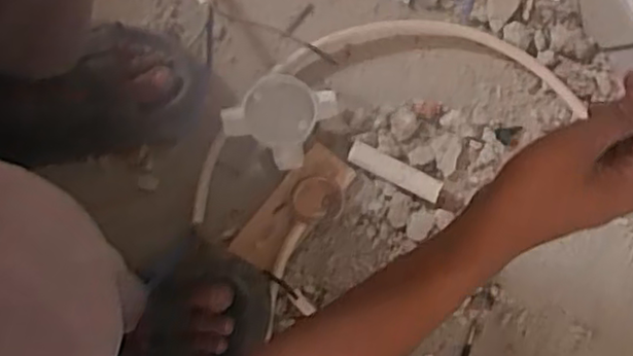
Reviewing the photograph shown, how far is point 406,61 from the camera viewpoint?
2.175 ft

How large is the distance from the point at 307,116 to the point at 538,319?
272 millimetres

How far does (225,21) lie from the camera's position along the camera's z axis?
0.679m

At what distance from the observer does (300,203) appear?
62.6 centimetres

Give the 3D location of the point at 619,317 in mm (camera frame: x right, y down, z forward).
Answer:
(264, 123, 596)

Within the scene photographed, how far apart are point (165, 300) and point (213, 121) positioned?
0.564 feet

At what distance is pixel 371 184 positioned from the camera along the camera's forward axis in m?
0.644

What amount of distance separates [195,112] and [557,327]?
0.381 meters

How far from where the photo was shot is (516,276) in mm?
617

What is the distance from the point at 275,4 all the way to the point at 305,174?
17.4 centimetres

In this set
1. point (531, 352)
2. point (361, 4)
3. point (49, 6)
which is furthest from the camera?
point (361, 4)

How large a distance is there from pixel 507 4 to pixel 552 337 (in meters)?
0.308

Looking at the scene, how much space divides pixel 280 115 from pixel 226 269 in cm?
13.9

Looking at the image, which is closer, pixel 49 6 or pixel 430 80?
pixel 49 6

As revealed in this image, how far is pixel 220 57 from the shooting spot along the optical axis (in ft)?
2.230

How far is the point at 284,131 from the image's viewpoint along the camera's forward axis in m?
0.630

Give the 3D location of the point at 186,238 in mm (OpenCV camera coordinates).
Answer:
(-112, 52, 655)

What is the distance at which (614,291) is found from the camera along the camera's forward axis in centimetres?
60.2

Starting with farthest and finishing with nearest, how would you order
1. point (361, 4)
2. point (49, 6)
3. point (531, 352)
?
point (361, 4)
point (531, 352)
point (49, 6)

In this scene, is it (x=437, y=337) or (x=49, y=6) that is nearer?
(x=49, y=6)

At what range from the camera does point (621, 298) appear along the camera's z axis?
599 mm

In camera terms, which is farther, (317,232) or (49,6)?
(317,232)

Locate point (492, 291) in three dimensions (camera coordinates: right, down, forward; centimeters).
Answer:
(15.4, 10.0, 61.2)
